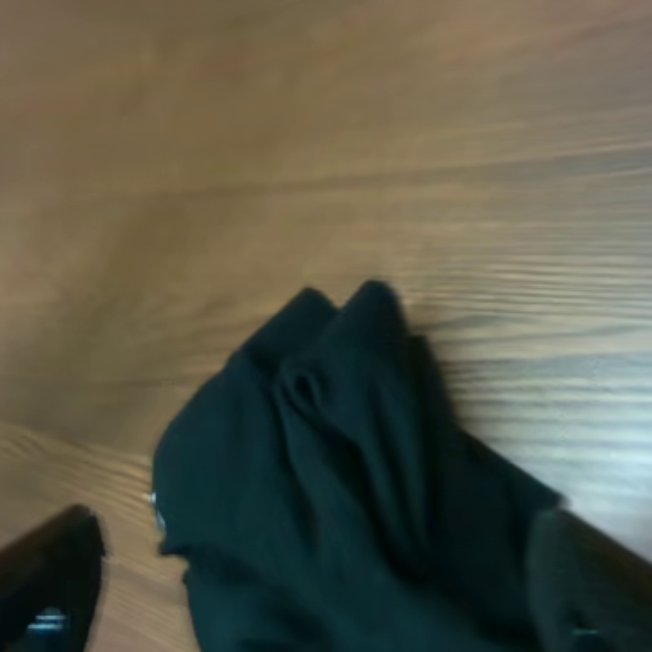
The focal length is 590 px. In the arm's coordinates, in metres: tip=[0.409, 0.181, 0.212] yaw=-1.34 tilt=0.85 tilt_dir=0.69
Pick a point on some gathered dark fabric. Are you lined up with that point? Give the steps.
Gathered dark fabric: pixel (366, 536)
Spot straight below the gripper: (523, 524)
Error right in the image: about -0.042 m
Error up in the image: about -0.004 m
Image right, in the arm's axes = (cos(yaw), sin(yaw)) = (cos(-1.34), sin(-1.34)) = (0.229, -0.973)
Image up, in the arm's axes = (-sin(yaw), cos(yaw)) = (0.973, 0.229)
Move = error right * image right + error up * image up = -0.042 * (0.229, -0.973) + (-0.004) * (0.973, 0.229) = (-0.014, 0.040) m
Target = tip + move = (0.409, 0.181) + (-0.014, 0.040) = (0.395, 0.221) m
Length of the move = sqrt((-0.014)^2 + 0.040^2) = 0.042 m
Lined up (within 0.02 m)? 0.042 >= 0.02, so no
